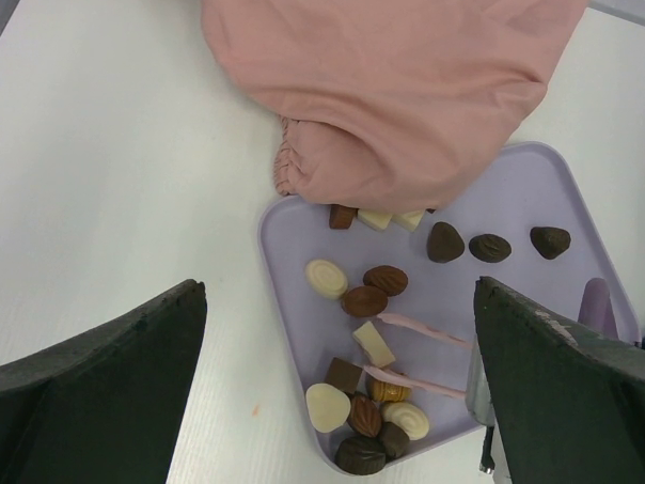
distance camera to the pink cloth at [398, 61]: 0.41 m
the cream-white rectangular chocolate at [366, 337] distance to camera: 0.36 m
the lilac tray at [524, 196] from gripper fingertips: 0.34 m
L/R offset from the gripper to the pink cloth at [398, 61]: right by 0.05 m
